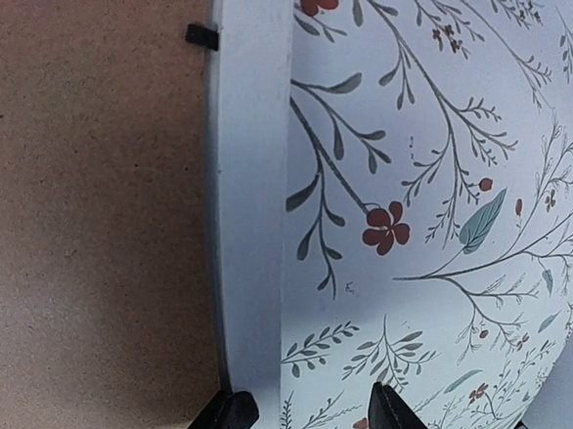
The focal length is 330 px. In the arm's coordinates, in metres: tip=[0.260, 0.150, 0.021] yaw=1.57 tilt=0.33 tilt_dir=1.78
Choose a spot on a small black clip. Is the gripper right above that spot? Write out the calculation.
Small black clip: at (202, 36)
Going straight down, the gripper lands at: (284, 362)
Offset right in the picture ≈ -0.017 m
Offset up in the picture ≈ 0.100 m
Picture right, in the arm's axes = (cos(yaw), sin(yaw)) = (cos(1.57), sin(1.57)) = (0.001, 1.000)
Picture up, in the arm's axes = (-sin(yaw), cos(yaw)) = (-1.000, 0.001)
Move = offset right · picture right + offset up · picture up = -0.017 · (0.001, 1.000) + 0.100 · (-1.000, 0.001) = (-0.100, -0.017) m
Target = tip + move = (0.260, 0.150) + (-0.100, -0.017) = (0.160, 0.133) m
Distance to move = √((-0.100)² + (-0.017)²) = 0.101 m
Lined up (within 0.02 m)? 0.101 ≥ 0.02, so no
